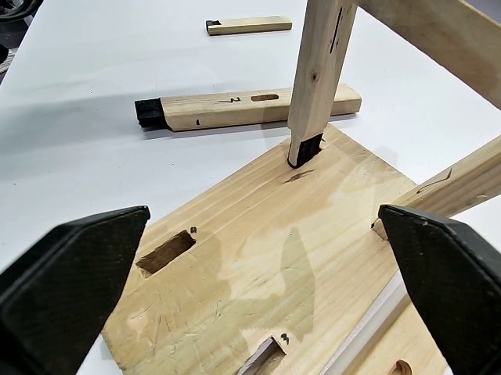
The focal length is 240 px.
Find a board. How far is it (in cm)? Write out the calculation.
Pixel: (286, 259)
Edge pixels: (177, 210), (346, 335)
Span in pixels = sqrt((346 - 177)^2 + (335 - 210)^2) = 210 px
Real span ≈ 14.3 cm
Distance from the camera = focal length * real span / span in pixels = 240 * 14.3 / 210 = 16.3 cm
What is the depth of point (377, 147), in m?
0.266
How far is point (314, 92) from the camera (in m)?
0.168
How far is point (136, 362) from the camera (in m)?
0.126
